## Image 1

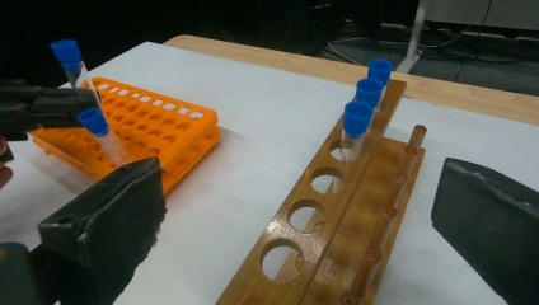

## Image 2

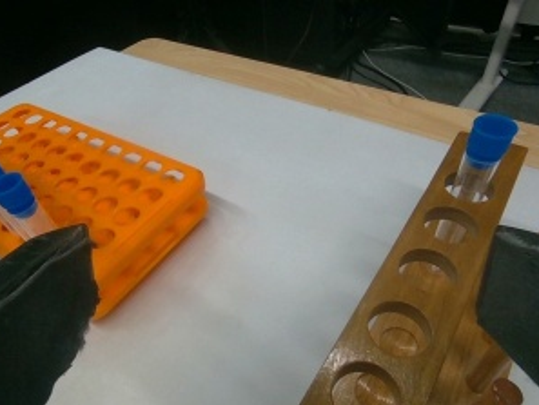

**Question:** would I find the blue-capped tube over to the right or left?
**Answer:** left

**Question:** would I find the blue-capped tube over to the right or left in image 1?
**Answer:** left

